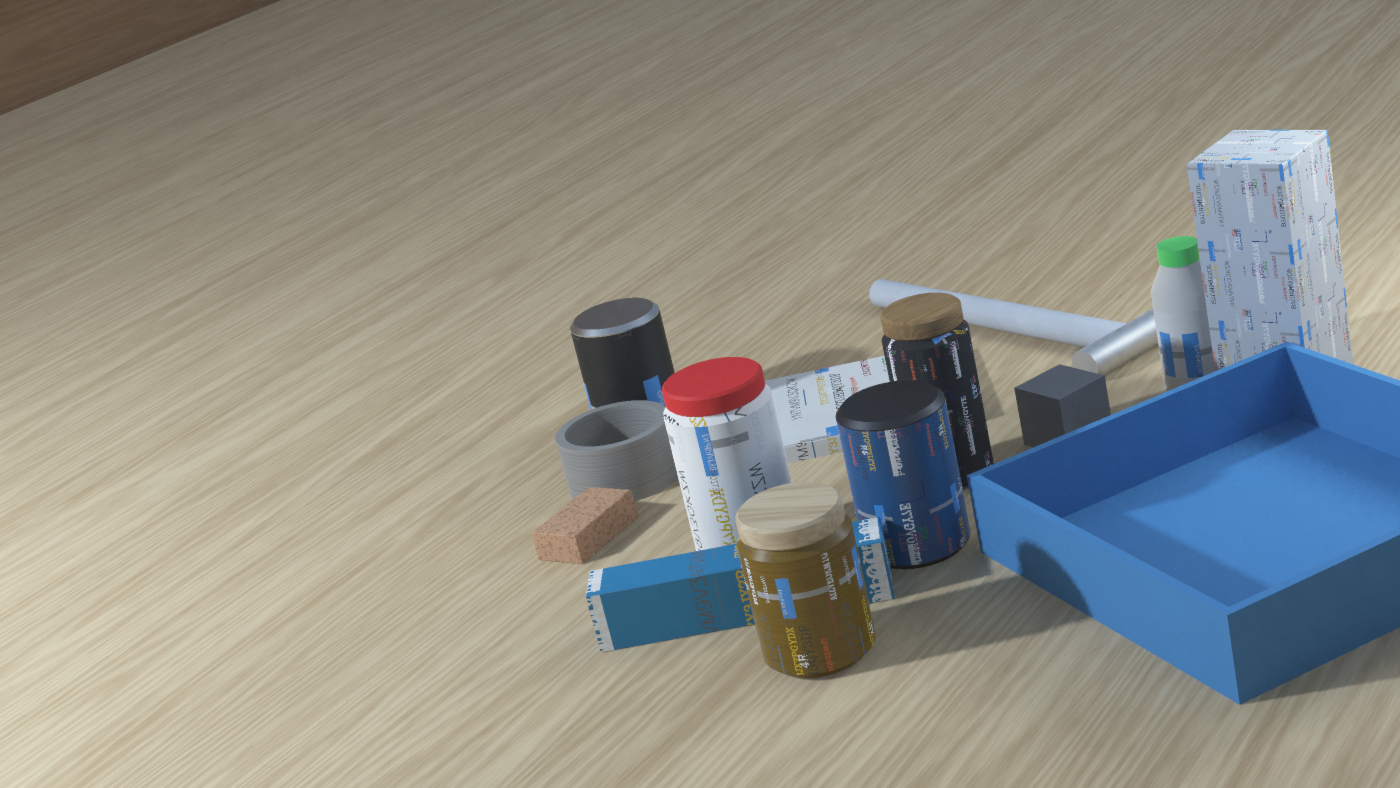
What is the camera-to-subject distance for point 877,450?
1372mm

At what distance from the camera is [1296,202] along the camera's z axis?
4.723 feet

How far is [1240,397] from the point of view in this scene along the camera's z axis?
1460 mm

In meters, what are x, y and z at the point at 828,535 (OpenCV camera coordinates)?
(0.078, 0.086, 1.271)

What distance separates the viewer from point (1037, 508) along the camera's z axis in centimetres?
131.9

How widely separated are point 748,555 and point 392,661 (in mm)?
307

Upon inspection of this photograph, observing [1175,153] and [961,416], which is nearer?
[961,416]

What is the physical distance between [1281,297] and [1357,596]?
1.090 ft

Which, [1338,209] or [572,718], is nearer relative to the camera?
[572,718]

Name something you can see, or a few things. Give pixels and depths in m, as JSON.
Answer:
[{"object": "box", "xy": [1270, 244], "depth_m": 1.451}]

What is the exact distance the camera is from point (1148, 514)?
4.586 feet

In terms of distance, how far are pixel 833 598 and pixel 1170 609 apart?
0.667 ft

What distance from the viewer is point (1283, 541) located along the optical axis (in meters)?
1.32

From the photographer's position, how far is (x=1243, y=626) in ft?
3.80

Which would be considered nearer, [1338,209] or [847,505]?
[847,505]

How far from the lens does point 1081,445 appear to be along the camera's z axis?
141.2 centimetres

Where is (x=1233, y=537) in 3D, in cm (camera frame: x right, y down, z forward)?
(34.3, 9.2, 134.3)

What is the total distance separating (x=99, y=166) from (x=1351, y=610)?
243.0 centimetres
